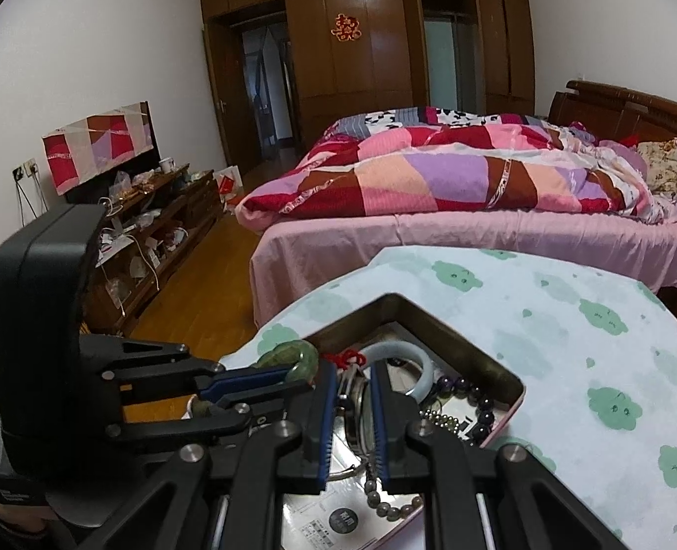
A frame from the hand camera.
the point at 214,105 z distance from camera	8.8 feet
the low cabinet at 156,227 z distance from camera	4.9 feet
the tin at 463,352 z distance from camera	0.7 feet
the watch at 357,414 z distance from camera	0.4 feet
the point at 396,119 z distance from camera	5.6 feet
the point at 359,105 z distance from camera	9.1 feet
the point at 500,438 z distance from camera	0.6 feet
